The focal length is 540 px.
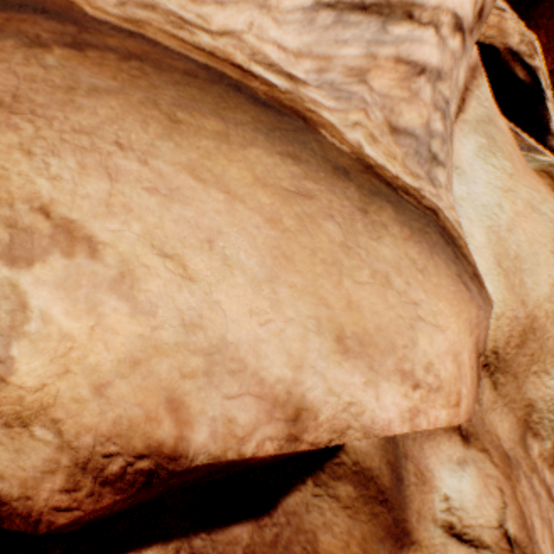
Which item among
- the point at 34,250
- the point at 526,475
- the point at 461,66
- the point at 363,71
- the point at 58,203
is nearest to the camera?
the point at 34,250

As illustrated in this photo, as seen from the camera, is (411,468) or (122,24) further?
(411,468)

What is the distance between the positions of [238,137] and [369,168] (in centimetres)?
95

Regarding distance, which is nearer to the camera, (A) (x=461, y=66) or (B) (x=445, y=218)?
(B) (x=445, y=218)

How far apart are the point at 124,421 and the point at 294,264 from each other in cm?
129

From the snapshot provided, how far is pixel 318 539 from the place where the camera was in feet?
15.5

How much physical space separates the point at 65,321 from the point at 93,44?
2.21m

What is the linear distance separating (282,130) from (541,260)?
3543 mm

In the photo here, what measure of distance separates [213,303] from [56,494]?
4.17 ft

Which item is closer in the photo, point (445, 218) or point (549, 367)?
point (445, 218)

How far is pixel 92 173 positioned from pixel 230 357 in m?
1.29

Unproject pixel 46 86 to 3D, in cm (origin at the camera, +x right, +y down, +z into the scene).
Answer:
(-143, -117, 323)

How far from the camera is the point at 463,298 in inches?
144

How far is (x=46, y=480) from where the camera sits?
254cm

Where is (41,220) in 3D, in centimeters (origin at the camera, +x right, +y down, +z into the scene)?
(-123, -29, 269)

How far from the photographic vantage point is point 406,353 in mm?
3252

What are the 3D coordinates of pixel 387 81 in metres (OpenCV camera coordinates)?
(0.79, -1.45, 4.29)

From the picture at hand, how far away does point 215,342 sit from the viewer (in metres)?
2.77

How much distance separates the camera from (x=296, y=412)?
2901 millimetres

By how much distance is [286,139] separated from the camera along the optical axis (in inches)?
144

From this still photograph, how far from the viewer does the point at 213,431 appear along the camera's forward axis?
2676mm

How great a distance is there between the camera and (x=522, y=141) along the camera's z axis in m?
10.2

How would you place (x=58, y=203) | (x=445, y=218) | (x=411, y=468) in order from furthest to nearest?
(x=411, y=468) > (x=445, y=218) > (x=58, y=203)
